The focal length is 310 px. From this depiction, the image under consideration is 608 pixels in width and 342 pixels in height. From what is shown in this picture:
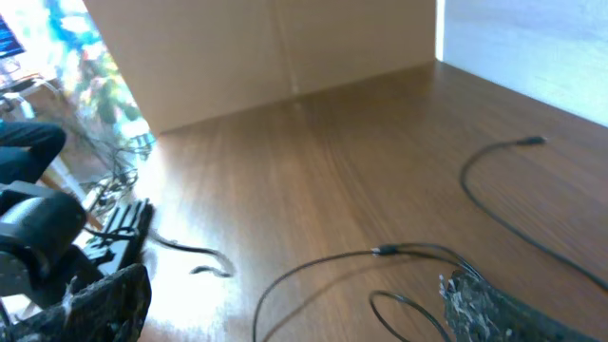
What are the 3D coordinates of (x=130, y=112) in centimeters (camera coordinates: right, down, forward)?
(-124.2, -42.2, 223.2)

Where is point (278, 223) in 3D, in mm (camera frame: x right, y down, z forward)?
(-32, 76, 442)

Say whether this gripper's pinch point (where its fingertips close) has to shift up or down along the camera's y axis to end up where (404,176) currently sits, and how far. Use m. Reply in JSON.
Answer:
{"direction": "up", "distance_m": 0.026}

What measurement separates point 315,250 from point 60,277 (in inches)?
10.60

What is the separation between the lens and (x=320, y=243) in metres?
0.395

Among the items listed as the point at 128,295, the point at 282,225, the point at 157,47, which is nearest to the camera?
the point at 128,295

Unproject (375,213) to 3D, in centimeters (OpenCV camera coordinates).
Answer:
(10.1, 5.8, 42.1)

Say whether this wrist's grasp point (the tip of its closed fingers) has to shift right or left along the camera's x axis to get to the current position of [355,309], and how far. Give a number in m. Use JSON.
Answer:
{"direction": "right", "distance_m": 0.056}

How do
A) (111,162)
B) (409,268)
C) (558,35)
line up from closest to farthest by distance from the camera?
(409,268) → (558,35) → (111,162)

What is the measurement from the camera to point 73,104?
2.118 meters

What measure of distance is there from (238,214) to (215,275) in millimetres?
114

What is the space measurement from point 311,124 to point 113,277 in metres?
0.630

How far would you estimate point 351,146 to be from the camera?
57.8 cm

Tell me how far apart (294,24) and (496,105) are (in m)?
0.490

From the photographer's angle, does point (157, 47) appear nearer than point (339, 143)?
No

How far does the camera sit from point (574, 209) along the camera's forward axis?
14.15 inches

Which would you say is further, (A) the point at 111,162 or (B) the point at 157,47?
(A) the point at 111,162

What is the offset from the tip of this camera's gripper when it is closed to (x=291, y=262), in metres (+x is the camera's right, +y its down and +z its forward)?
(-0.012, 0.078, 0.285)

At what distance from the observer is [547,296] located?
0.934 feet

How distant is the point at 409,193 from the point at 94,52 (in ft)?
7.582

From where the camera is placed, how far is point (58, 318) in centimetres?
6.1

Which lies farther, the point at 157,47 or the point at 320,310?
the point at 157,47

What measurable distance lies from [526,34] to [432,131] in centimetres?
25.7

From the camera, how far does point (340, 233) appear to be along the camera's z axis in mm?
404

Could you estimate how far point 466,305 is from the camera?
0.084 metres

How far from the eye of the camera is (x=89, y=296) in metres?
0.069

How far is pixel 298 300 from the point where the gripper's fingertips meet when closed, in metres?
0.262
